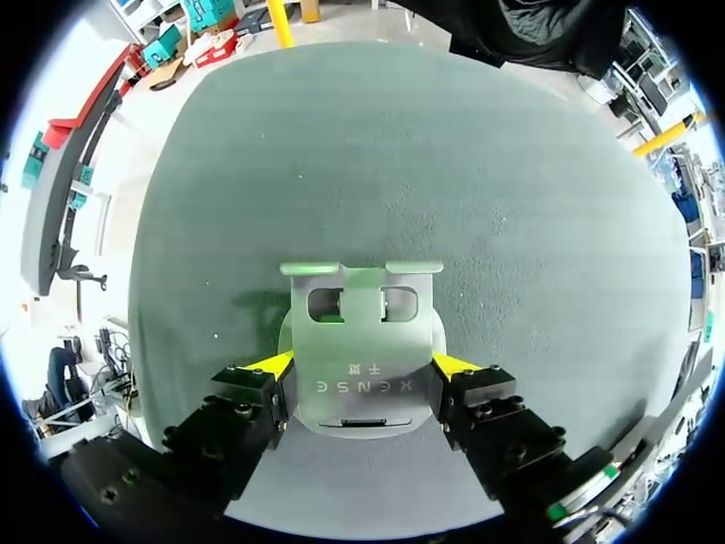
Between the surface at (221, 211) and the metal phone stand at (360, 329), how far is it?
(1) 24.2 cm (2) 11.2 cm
(2)
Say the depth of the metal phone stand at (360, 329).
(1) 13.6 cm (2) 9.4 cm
(2)
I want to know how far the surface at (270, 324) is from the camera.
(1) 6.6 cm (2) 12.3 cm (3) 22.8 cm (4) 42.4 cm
(2)
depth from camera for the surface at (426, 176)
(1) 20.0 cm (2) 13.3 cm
(2)
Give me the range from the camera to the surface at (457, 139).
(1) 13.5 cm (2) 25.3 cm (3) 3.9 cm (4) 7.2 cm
(1)
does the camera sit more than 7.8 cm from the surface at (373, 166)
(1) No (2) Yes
(2)
